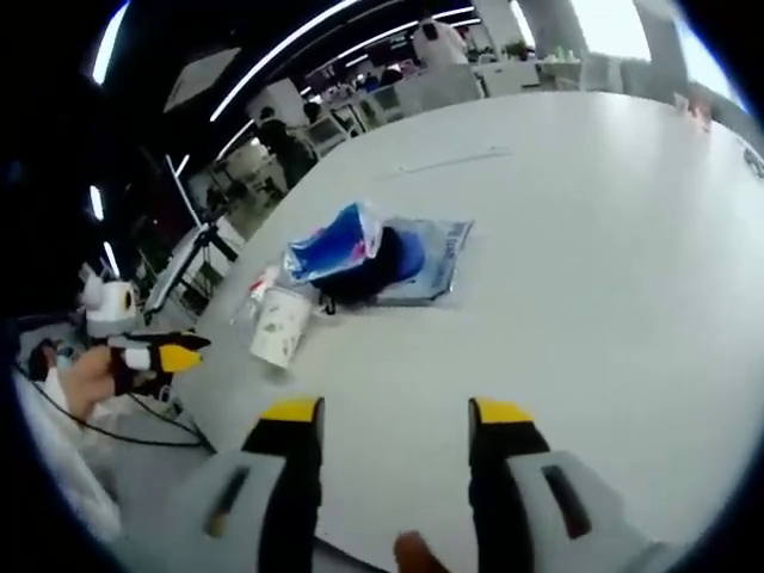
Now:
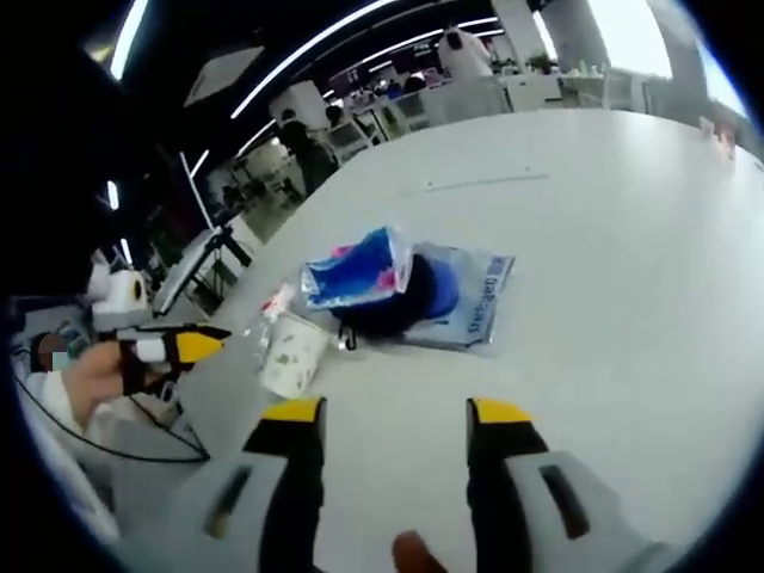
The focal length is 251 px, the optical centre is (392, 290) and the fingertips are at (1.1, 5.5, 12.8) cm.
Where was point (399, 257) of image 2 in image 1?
[369, 228]
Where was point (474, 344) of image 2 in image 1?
[437, 296]
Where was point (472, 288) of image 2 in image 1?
[436, 251]
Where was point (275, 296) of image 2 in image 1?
[261, 277]
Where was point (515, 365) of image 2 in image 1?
[474, 316]
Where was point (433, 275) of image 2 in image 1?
[402, 244]
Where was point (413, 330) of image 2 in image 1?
[385, 292]
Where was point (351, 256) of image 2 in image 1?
[327, 233]
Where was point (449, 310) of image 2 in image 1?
[415, 272]
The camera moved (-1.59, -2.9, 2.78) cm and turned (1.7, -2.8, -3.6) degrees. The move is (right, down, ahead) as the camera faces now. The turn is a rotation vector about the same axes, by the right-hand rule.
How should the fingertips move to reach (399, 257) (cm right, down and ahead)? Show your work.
In image 1: (369, 228)
Lens distortion: small
Without the rotation = (369, 228) rotated by (-1.7, 2.8, 3.6) degrees = (385, 235)
Shift in y = 235 - 257 = -22 px
Pixels from centre = 235 - 290 = -55 px
Depth = (focal length * move down - pixels from centre * move ahead) / shift = (251 * (-2.9) - (-55) * 2.78) / (-22) = (-727.9 - (-152.9)) / (-22) = -575 / (-22) = 26.1 cm
Right of the camera = (x - centre x) * depth / focal length = (399 - 392) * 26.1 / 251 = 0.7 cm
Down from the camera = (y - centre y) * depth / focal length = (257 - 290) * 26.1 / 251 = -3.4 cm
Offset = (right, down, depth) - fingertips = (0.7, -3.4, 26.1) - (1.1, 5.5, 12.8) = (-0.4, -8.9, 13.3) cm
Between the fingers? no
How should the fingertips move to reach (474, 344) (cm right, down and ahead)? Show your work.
In image 1: (437, 296)
Lens distortion: too large to triangulate
Depth ≈ 19.9 cm
Right of the camera ≈ 6.9 cm
Down from the camera ≈ 4.6 cm
Offset = (right, down, depth) - fingertips = (6.9, 4.6, 19.9) - (1.1, 5.5, 12.8) = (5.8, -0.9, 7.1) cm
Between the fingers? no
